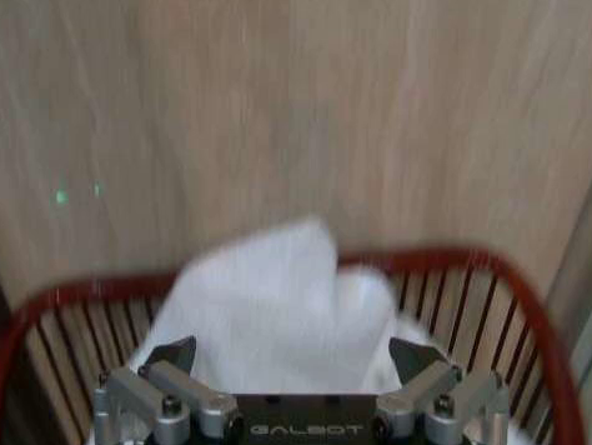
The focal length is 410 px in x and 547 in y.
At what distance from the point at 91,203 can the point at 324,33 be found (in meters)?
0.178

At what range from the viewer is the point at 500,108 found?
0.924 feet

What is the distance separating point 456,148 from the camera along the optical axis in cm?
29.2

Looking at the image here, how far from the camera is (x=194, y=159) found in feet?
0.888

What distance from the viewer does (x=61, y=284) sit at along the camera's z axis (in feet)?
0.959

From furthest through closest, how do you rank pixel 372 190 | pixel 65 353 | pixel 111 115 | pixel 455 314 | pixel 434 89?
pixel 455 314
pixel 65 353
pixel 372 190
pixel 434 89
pixel 111 115

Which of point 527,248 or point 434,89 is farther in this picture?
point 527,248

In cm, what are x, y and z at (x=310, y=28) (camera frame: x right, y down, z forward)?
(0.8, -8.7, 24.2)

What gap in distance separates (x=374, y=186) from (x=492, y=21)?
4.19 inches

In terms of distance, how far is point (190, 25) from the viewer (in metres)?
0.232

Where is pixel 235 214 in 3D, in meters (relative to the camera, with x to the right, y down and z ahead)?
(-0.044, -0.005, 0.292)

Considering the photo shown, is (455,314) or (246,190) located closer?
(246,190)

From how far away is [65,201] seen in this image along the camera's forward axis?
27.0 centimetres

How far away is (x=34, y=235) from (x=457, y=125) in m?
0.302

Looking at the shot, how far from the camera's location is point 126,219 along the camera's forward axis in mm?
283

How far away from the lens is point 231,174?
279 mm

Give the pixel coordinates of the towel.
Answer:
(271, 290)

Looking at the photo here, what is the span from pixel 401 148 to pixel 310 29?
3.60 inches
